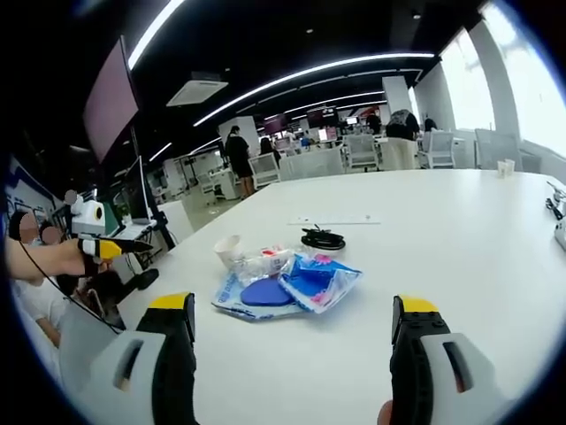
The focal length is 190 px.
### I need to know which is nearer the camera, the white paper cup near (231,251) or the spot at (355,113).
The white paper cup near (231,251) is in front.

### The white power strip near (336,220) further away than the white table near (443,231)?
Yes

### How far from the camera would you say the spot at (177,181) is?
Maybe 4.96m.

